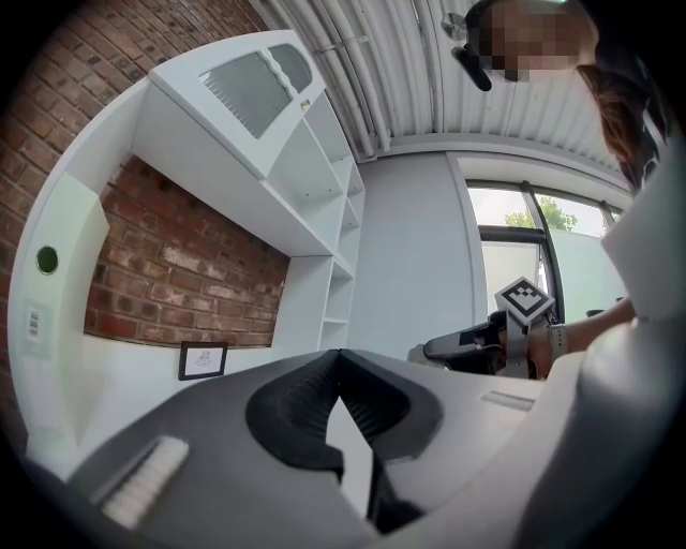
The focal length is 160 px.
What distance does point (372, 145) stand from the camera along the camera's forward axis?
52.63 inches

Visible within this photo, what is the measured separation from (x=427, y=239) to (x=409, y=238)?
0.133 m

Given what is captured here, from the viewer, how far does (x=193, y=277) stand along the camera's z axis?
41.7cm

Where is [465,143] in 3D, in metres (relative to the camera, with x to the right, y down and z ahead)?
(1.300, -1.336, 1.138)

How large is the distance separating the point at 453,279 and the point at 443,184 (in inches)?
35.80

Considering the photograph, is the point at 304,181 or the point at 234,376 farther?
the point at 304,181

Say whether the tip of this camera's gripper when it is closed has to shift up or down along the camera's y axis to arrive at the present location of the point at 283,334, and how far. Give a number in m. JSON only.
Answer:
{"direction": "down", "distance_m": 0.205}

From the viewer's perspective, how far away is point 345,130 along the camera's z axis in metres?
1.182

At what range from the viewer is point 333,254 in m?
0.659

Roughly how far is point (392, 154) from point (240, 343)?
219.5 cm

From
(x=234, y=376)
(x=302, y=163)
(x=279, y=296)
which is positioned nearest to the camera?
(x=234, y=376)

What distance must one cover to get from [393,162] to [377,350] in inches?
72.84

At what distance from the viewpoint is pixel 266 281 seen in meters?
0.717

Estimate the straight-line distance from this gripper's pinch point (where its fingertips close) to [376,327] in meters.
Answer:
1.043

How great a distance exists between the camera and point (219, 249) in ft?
1.639

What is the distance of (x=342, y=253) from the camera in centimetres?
97.7

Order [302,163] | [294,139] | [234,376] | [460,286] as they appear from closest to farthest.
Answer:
[234,376], [294,139], [302,163], [460,286]

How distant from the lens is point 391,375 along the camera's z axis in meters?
0.069

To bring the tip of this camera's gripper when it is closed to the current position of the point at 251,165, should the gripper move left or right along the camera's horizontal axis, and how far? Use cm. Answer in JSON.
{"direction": "left", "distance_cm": 18.4}

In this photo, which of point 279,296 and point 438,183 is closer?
point 279,296

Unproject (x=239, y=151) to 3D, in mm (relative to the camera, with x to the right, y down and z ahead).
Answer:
(-187, -226, 231)

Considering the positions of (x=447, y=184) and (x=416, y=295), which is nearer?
(x=416, y=295)

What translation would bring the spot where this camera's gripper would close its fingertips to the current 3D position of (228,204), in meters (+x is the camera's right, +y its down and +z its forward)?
(-0.327, -0.250, 0.282)

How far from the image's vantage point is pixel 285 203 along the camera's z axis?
390 millimetres

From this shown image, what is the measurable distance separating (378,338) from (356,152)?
1.715 m

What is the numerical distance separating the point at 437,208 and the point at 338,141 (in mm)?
961

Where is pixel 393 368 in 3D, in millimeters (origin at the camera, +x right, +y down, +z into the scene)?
(29, 51, 76)
